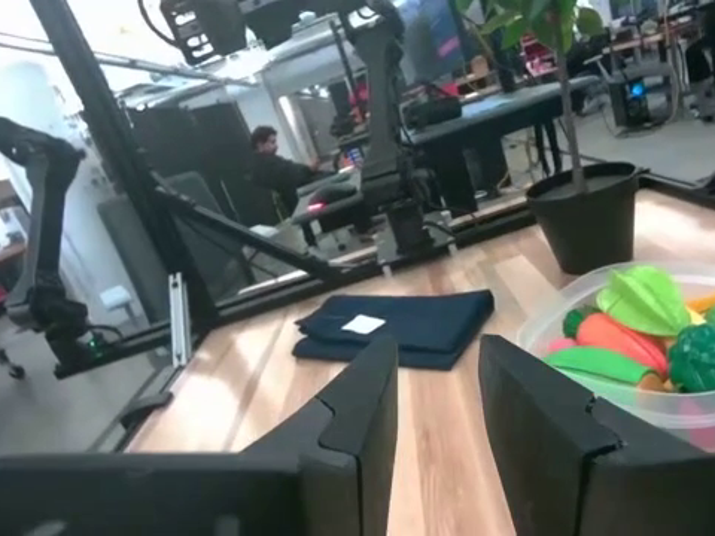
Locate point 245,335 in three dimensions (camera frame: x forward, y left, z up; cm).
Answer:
(73.3, 16.5, -10.1)

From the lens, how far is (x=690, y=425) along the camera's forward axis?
24.2 cm

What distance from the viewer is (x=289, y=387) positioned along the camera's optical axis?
532mm

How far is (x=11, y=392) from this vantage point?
370.3 centimetres

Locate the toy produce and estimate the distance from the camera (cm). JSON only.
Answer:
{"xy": [627, 341], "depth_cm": 32.6}

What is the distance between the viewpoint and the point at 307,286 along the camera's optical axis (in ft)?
2.604

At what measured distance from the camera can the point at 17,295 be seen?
0.801 m

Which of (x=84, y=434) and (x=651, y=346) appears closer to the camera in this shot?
(x=651, y=346)

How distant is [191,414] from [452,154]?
32.54 inches

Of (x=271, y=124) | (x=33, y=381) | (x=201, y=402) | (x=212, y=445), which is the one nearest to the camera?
(x=212, y=445)

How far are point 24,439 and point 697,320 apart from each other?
340.5cm

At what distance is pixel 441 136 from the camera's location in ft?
3.661

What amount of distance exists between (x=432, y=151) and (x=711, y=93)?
511.2 centimetres

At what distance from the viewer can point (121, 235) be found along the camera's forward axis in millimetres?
1988

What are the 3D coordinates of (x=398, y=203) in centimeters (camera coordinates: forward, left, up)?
(74.4, -6.5, 9.9)

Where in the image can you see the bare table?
(407, 445)

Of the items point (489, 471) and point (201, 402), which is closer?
point (489, 471)

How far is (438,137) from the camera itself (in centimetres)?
111.6

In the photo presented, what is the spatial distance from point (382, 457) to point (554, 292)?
19.13 inches
